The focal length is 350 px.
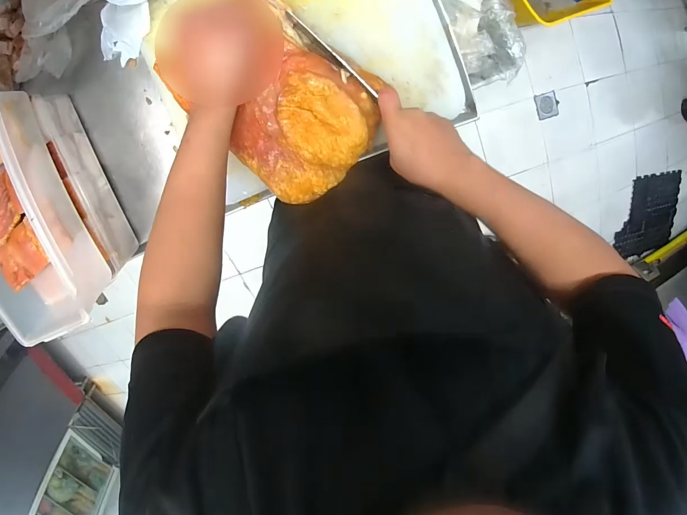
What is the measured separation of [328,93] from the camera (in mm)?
345

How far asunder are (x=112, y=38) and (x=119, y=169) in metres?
0.218

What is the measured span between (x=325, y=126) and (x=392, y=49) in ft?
0.485

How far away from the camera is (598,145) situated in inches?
49.19

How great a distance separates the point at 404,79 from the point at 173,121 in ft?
1.073

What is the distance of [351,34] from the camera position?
37.3cm

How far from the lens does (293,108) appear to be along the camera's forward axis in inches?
13.94

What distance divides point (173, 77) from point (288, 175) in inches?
7.31

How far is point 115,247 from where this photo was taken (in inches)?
18.43

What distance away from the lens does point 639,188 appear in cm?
137.1

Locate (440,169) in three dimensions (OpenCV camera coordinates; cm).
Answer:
(9.8, -8.7, 33.2)

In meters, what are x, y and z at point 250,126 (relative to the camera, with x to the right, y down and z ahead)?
(-0.108, -0.150, 0.371)

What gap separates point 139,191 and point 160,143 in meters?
0.094

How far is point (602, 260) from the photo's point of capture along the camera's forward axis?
26.5 centimetres

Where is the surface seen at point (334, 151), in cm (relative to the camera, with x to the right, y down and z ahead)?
(-1.0, -11.7, 37.2)

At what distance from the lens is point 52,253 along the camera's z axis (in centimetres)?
31.0

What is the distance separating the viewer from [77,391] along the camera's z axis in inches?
75.04
